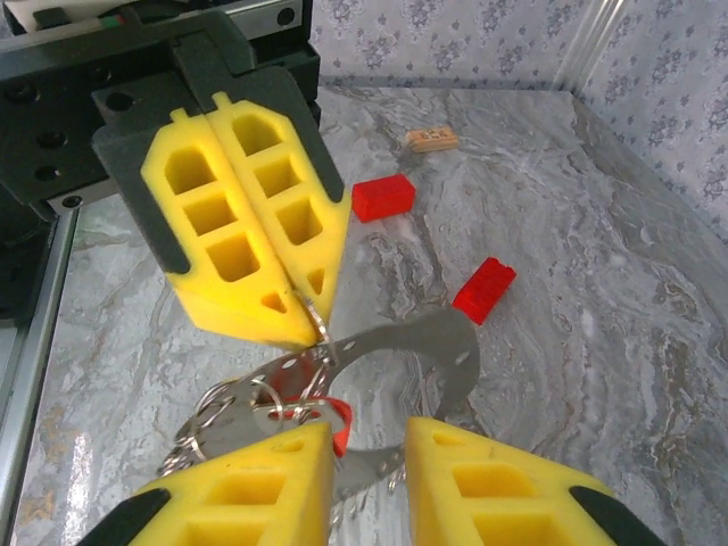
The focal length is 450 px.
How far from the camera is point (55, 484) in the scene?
268 mm

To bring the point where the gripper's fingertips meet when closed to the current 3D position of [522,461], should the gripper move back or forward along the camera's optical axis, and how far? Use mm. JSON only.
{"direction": "back", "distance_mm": 23}

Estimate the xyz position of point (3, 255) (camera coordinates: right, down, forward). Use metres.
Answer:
(-0.294, -0.015, 0.357)

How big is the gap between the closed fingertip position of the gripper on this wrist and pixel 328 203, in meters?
0.060

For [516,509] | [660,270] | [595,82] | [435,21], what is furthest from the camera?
[595,82]

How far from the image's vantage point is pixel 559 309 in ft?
1.384

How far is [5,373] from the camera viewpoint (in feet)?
1.009

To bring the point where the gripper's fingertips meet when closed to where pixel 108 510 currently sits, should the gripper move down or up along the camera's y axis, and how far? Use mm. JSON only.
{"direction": "down", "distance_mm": 106}

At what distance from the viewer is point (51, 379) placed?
12.11 inches

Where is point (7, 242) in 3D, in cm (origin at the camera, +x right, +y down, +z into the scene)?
(-28.9, -2.5, 35.5)

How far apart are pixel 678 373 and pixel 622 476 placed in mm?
129

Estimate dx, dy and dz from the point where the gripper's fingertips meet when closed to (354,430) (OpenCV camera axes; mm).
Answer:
(-9, 77, 224)

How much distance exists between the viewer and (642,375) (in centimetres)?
38.6

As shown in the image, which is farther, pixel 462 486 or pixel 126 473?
pixel 126 473

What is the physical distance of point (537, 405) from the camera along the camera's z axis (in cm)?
35.2

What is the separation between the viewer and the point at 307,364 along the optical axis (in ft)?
0.385

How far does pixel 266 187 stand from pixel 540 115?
0.667 metres

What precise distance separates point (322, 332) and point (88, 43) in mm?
89

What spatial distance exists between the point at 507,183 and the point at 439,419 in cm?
32.7

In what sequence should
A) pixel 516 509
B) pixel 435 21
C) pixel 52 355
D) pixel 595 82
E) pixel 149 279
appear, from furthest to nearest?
pixel 595 82
pixel 435 21
pixel 149 279
pixel 52 355
pixel 516 509

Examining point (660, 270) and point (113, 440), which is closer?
point (113, 440)

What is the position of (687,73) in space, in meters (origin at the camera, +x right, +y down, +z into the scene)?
(0.433, -0.269, 0.591)

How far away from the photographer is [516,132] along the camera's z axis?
2.064 feet

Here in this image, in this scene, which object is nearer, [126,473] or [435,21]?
[126,473]

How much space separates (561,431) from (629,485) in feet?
0.185

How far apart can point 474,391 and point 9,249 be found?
15.52 inches

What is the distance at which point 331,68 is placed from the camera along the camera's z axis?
0.665m
